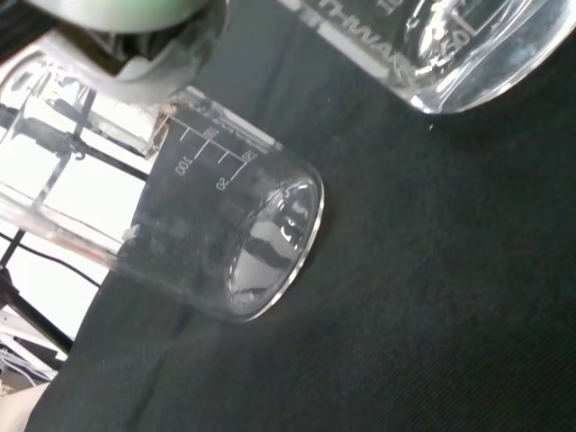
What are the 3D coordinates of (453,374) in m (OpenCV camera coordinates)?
(0.031, 0.030, 0.104)

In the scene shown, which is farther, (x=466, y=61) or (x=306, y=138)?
(x=306, y=138)

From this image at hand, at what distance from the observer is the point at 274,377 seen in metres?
0.157

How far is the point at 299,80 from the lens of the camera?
0.276m

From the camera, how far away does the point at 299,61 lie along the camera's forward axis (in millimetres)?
292

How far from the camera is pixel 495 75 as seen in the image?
0.133m

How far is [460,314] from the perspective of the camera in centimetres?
11.0

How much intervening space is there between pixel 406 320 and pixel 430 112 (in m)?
0.060

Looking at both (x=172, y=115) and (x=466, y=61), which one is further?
(x=172, y=115)

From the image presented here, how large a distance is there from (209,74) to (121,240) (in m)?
0.376

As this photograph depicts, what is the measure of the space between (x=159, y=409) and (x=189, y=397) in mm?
25

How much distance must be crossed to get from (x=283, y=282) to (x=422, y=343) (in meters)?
0.070

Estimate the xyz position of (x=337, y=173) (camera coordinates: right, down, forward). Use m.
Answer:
(0.016, -0.015, 0.188)

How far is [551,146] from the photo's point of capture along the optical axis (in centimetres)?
11.3

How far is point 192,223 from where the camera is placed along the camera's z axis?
7.01 inches

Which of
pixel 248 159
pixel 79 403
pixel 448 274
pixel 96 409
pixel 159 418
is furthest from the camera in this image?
pixel 79 403

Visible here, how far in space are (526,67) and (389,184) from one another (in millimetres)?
46

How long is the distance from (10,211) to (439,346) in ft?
0.419

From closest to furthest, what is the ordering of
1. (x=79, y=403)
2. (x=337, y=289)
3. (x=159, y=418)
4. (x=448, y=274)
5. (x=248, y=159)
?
(x=448, y=274) → (x=337, y=289) → (x=248, y=159) → (x=159, y=418) → (x=79, y=403)

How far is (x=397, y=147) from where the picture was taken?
163 mm

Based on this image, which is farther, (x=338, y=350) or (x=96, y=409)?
(x=96, y=409)

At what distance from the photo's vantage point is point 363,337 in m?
0.133

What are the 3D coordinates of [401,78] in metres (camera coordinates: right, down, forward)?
(0.029, -0.036, 0.144)
